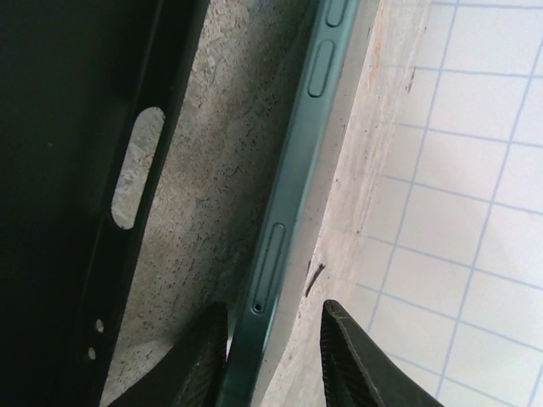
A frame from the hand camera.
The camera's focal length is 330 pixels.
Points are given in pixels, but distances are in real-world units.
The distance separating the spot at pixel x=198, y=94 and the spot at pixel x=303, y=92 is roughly 2.4 centimeters.
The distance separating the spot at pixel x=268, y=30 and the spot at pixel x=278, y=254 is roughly 5.6 centimeters.
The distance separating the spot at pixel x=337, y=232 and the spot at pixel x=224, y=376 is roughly 14.6 centimeters.
